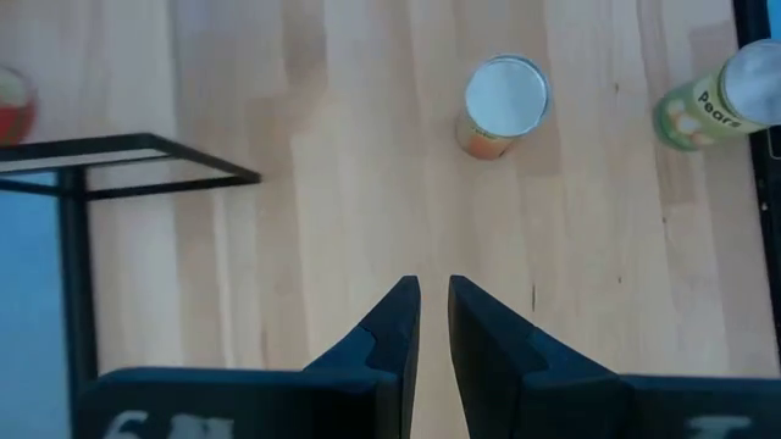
Operator: Tell me the distance from the viewpoint to the can seen at column 508, row 89. Reply in plain English.
Robot: Around 12.7 in.
Operator: Estimate how far the can seen at column 508, row 89 sits to the left or right of the gripper tips. Reply in plain English.
Robot: About 3.2 in to the right.
